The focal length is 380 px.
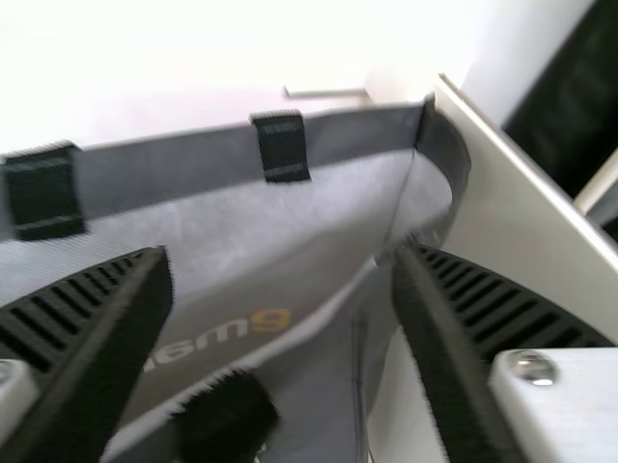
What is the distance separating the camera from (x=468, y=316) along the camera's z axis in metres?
0.080

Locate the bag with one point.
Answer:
[233,231]

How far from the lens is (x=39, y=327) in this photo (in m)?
0.077

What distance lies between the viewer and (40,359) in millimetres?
70
